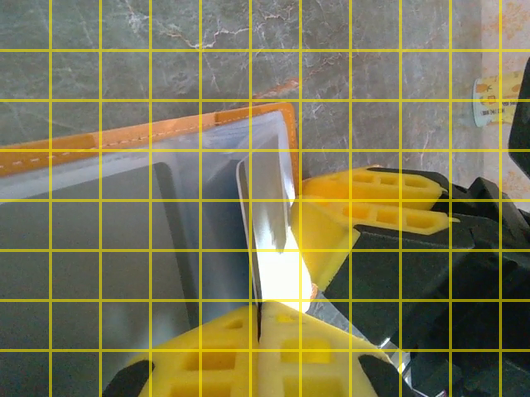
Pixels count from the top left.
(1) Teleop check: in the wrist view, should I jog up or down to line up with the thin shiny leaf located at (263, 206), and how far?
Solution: 1.3 centimetres up
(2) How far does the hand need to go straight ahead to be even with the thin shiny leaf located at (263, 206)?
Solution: about 4.5 centimetres
